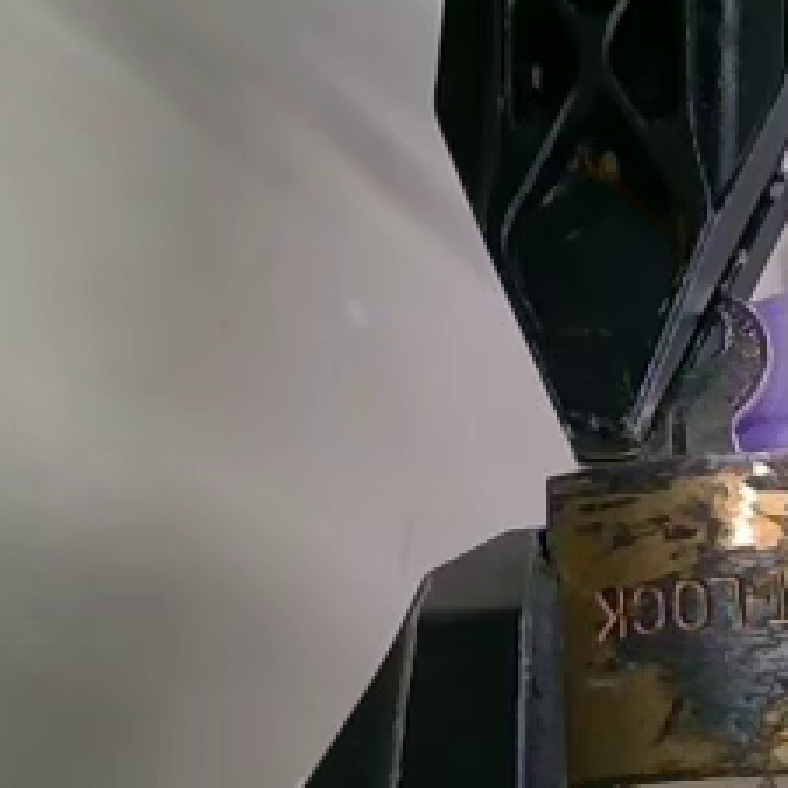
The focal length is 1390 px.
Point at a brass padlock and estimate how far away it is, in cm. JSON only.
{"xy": [723, 607], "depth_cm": 9.1}
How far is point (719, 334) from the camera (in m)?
0.107
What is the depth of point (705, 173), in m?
0.102
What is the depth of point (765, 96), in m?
0.104
